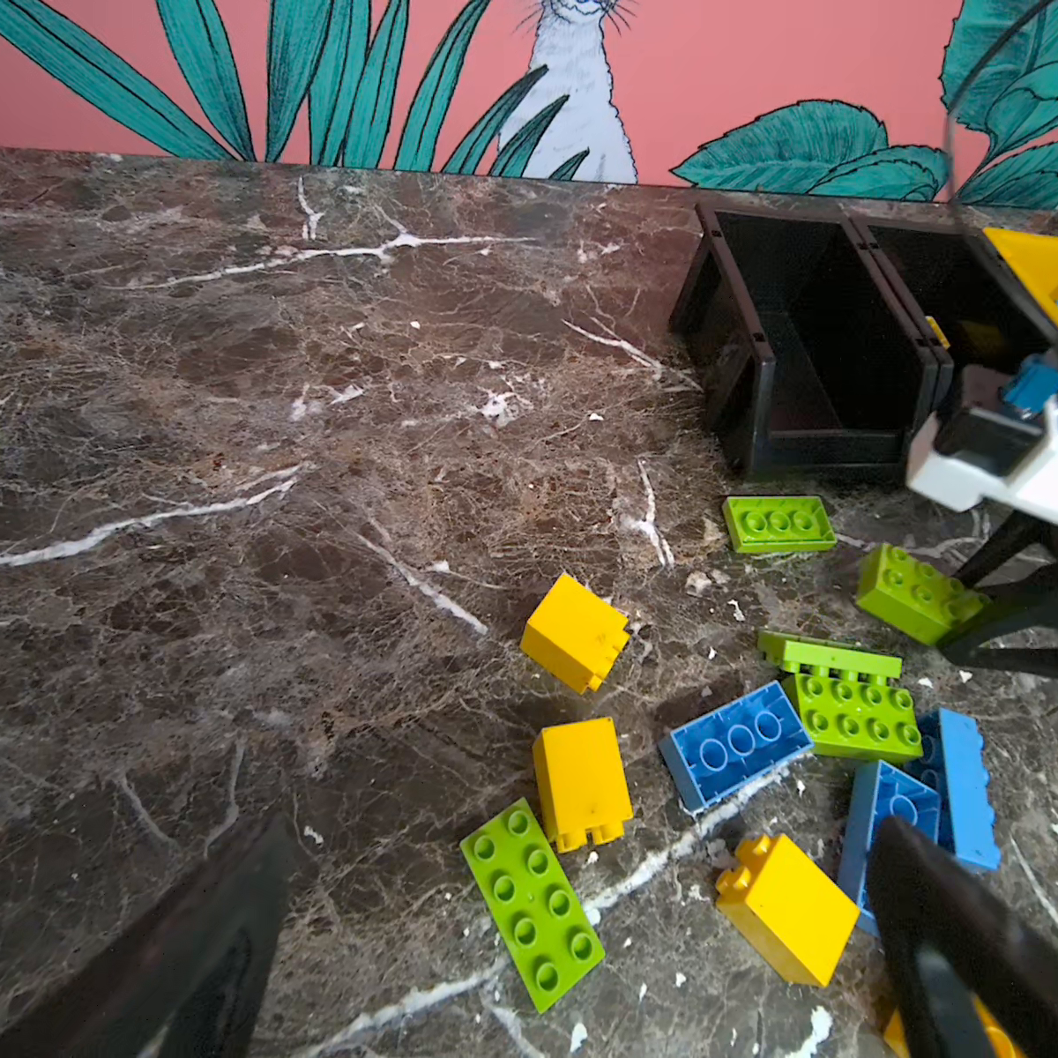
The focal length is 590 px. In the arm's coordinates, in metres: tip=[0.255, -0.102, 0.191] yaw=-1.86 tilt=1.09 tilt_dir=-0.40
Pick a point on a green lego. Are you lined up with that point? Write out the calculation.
Green lego: pixel (538, 912)
Where the gripper would land, going straight down: (477, 918)
Gap right in the picture ≈ 0.023 m
Gap up in the picture ≈ 0.002 m
Picture right, in the arm's axes = (cos(yaw), sin(yaw)) = (cos(-1.86), sin(-1.86)) = (-0.285, -0.958)
Picture up, in the arm's axes = (-sin(yaw), cos(yaw)) = (0.958, -0.285)
Move = gap right × picture right + gap up × picture up = 0.023 × (-0.285, -0.958) + 0.002 × (0.958, -0.285) = (-0.005, -0.023) m
Target = tip + move = (0.255, -0.102) + (-0.005, -0.023) = (0.250, -0.125) m
Length of the move = √((-0.005)² + (-0.023)²) = 0.024 m
Lined up (within 0.02 m)? 0.024 ≥ 0.02, so no
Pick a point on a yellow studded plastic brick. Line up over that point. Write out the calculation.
Yellow studded plastic brick: pixel (785, 905)
Where the gripper would land, going straight down: (477, 918)
Gap right in the picture ≈ 0.118 m
Gap up in the picture ≈ 0.002 m
Picture right, in the arm's axes = (cos(yaw), sin(yaw)) = (cos(-1.86), sin(-1.86)) = (-0.285, -0.958)
Picture up, in the arm's axes = (-sin(yaw), cos(yaw)) = (0.958, -0.285)
Move = gap right × picture right + gap up × picture up = 0.118 × (-0.285, -0.958) + 0.002 × (0.958, -0.285) = (-0.032, -0.114) m
Target = tip + move = (0.255, -0.102) + (-0.032, -0.114) = (0.223, -0.216) m
Length of the move = √((-0.032)² + (-0.114)²) = 0.118 m
Already lined up (within 0.02 m)? 0.118 ≥ 0.02, so no
